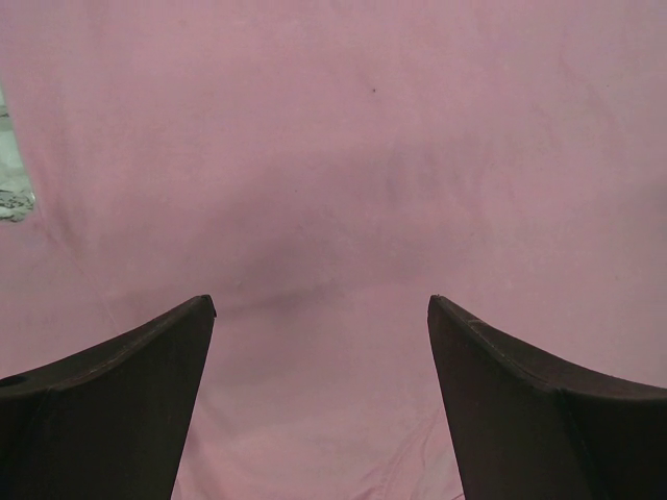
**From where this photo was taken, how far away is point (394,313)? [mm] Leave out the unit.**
228

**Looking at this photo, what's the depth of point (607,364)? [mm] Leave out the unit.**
262

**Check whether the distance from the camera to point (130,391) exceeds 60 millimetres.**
yes

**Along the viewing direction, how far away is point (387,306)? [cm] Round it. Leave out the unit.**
23

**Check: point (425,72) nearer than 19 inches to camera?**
yes

